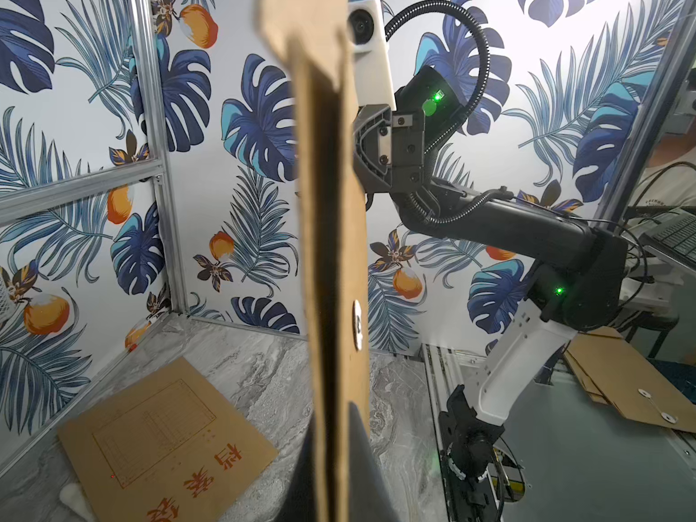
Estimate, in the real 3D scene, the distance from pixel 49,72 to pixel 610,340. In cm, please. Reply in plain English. A string stretched from pixel 49,72 to pixel 610,340 would measure 149.3 cm.
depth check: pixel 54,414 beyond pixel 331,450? yes
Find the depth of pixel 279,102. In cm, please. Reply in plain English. From the lens, pixel 279,102 is about 66.8 cm away.
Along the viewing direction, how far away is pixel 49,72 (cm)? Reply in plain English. Pixel 49,72 appears at a camera distance of 47.2 cm.
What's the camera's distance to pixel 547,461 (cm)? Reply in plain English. The camera sees pixel 547,461 at a depth of 62.8 cm.
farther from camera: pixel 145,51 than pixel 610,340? no
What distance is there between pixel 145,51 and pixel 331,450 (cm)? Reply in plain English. The distance of pixel 145,51 from pixel 331,450 is about 86.1 cm.
